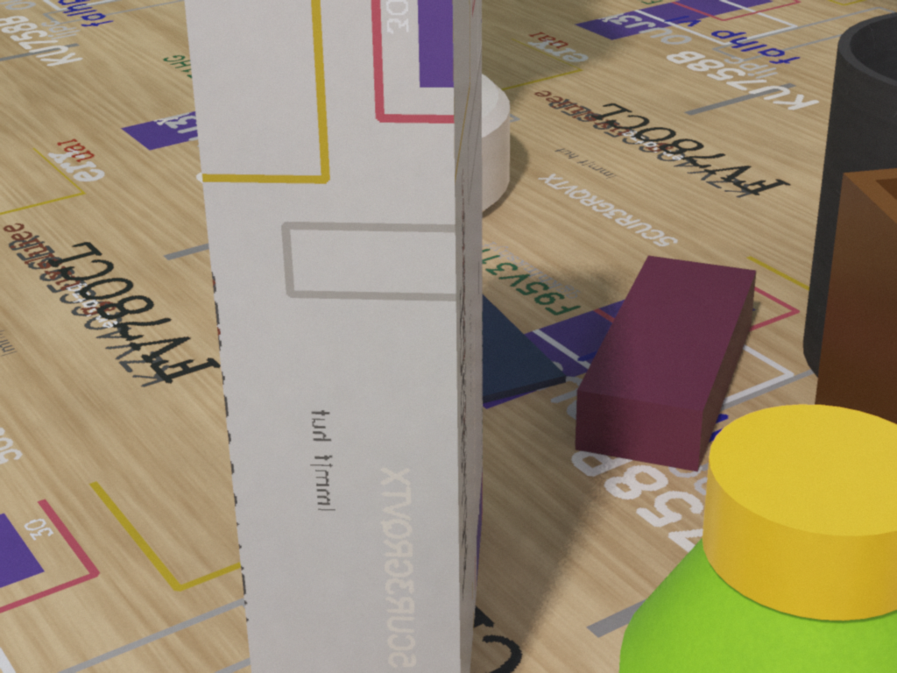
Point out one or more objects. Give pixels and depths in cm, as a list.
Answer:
- block (666, 364): 40.3 cm

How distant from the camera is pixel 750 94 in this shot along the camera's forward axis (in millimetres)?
631

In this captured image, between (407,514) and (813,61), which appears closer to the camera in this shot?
(407,514)

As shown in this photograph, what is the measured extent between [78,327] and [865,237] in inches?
9.45

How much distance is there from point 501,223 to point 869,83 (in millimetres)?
168

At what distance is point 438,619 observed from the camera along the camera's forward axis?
28.0 cm

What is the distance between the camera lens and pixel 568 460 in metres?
0.397

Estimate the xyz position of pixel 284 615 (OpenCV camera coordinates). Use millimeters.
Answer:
(-31, 52, 282)

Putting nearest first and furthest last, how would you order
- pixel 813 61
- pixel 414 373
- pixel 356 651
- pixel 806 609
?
pixel 806 609
pixel 414 373
pixel 356 651
pixel 813 61

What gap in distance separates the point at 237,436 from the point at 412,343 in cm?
3.6

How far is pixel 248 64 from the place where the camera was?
0.753 feet

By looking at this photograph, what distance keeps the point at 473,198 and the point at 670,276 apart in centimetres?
16.3

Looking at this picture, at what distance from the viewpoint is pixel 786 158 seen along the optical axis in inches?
22.49

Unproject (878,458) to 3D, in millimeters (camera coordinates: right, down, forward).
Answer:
(56, 16, 197)

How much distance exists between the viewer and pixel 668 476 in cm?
39.0

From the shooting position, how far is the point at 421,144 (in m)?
0.234

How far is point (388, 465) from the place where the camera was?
264mm

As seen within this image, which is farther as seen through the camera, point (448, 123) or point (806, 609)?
point (448, 123)
